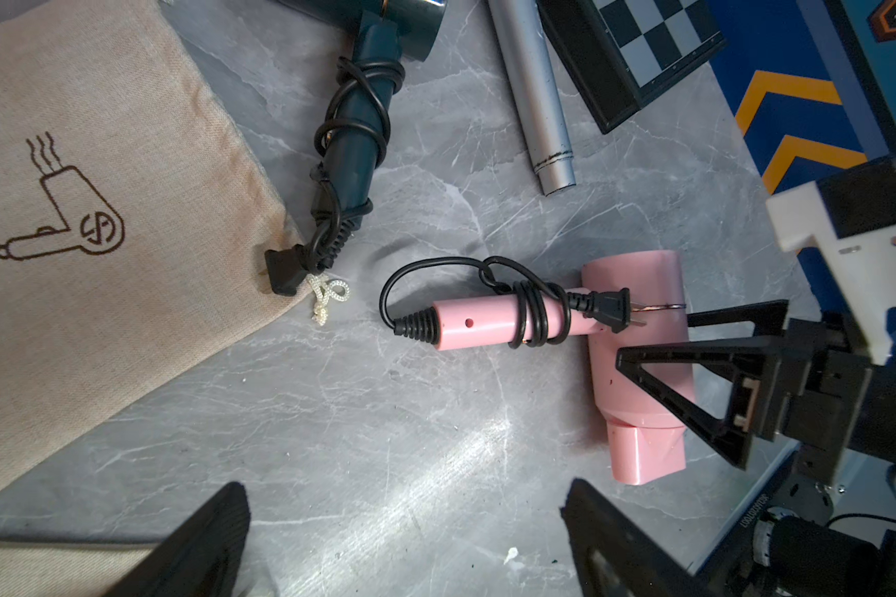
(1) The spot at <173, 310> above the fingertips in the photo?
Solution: Yes.
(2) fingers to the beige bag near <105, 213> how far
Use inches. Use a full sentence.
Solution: Distance from the claw tips to the beige bag near <105, 213> is estimated at 9.0 in.
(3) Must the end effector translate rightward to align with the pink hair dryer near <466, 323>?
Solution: Yes
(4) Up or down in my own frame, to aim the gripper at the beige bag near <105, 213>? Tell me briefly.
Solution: Shift up.
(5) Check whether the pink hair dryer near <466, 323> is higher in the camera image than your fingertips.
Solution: Yes.
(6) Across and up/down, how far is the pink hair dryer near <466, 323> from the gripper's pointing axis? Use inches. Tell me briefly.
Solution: Go 1.5 in to the right and 1.1 in down.
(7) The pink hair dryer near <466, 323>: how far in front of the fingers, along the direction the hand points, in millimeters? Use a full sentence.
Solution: Only counting the approach direction, the pink hair dryer near <466, 323> is forward of the fingertip plane by 140 mm.
